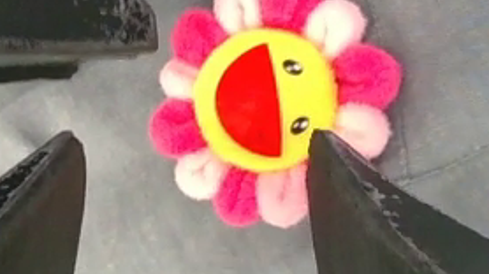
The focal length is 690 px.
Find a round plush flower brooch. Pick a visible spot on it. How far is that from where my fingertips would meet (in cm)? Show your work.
Where the fingertips would meet: at (195, 141), depth ≈ 14.9 cm
Round plush flower brooch: at (273, 67), depth ≈ 19.2 cm
Ahead = object depth - fingertip depth = 19.2 - 14.9 = 4.3 cm
Right of the fingertips ≈ 2.1 cm
Down from the fingertips ≈ -1.5 cm
Straight-line distance = sqrt(ahead^2 + right^2 + down^2) = sqrt(4.3^2 + 2.1^2 + (-1.5)^2) = 5.0 cm
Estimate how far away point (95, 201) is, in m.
0.23
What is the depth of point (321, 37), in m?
0.19
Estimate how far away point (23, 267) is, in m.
0.10
